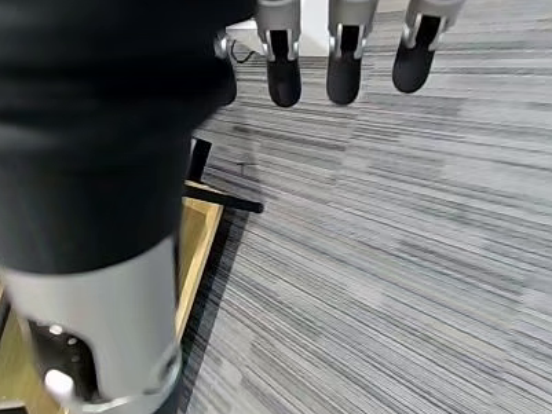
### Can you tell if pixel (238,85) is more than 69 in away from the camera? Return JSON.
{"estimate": false}

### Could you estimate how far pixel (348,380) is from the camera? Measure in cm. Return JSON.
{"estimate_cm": 73.4}

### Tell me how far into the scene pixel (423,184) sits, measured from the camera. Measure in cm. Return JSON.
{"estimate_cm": 70.4}

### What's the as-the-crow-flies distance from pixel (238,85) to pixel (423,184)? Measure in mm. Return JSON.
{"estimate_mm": 574}

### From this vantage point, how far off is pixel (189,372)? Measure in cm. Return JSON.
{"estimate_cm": 100.7}

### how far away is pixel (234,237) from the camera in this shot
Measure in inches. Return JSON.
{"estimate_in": 39.2}

